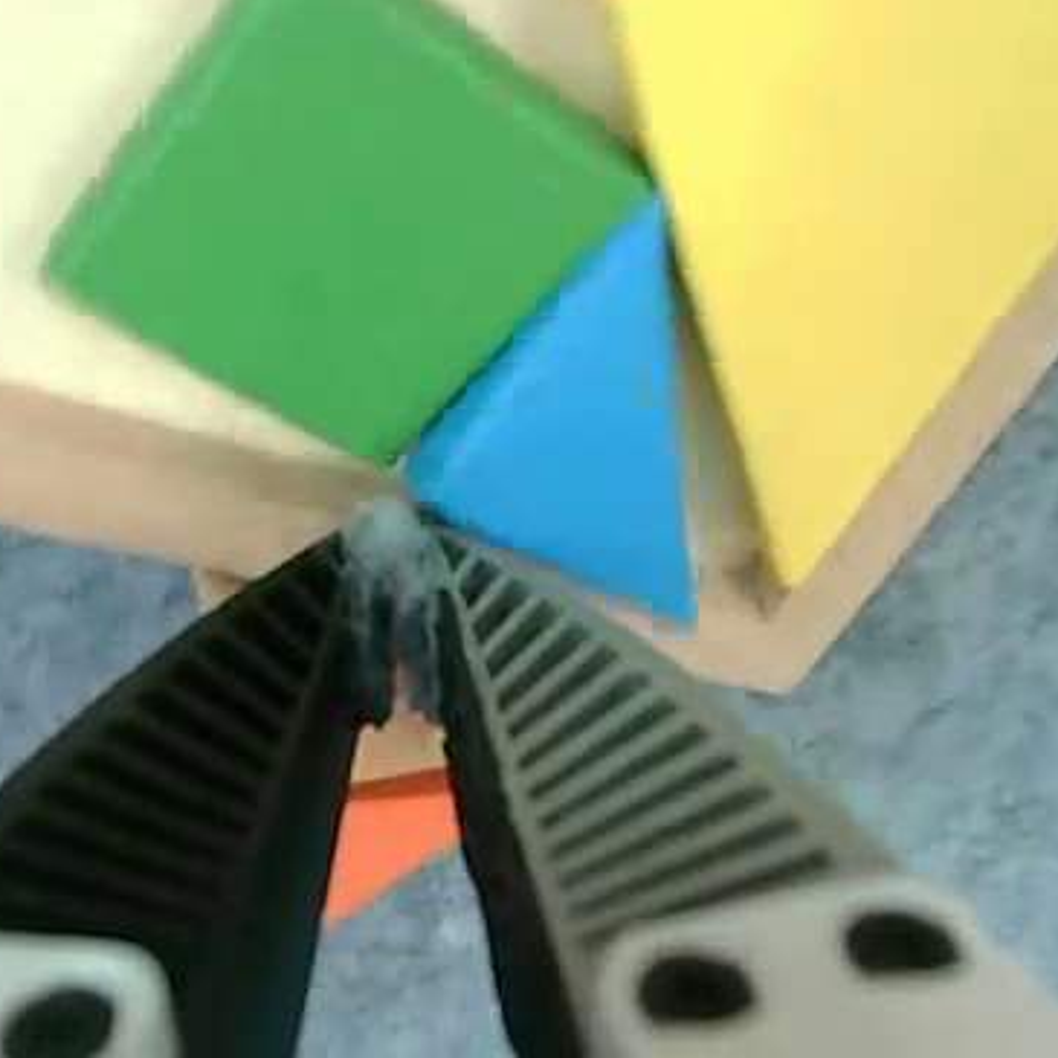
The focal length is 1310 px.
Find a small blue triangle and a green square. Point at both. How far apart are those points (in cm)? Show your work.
Small blue triangle: pixel (555, 456), depth ≈ 11.9 cm
Green square: pixel (346, 201), depth ≈ 10.3 cm
Offset across the image ≈ 2.8 cm
Depth offset = 11.9 − 10.3 = 1.6 cm
Total distance = √(offset across the image² + depth offset²) = √(2.8² + 1.6²) = 3.2 cm
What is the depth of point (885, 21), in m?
0.102
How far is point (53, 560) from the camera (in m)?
0.133
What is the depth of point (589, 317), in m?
0.111
